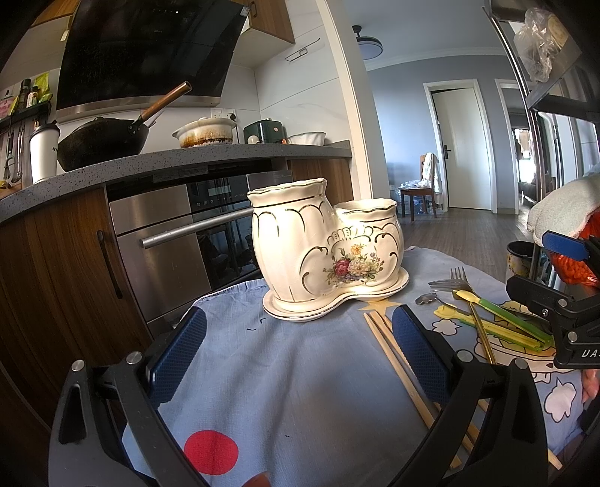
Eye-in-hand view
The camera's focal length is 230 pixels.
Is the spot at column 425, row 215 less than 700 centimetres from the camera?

yes

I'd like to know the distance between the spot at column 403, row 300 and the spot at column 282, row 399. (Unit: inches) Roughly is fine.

about 7 inches

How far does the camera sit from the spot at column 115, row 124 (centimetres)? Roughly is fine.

about 44 centimetres

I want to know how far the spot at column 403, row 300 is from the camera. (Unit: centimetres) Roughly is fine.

about 26 centimetres

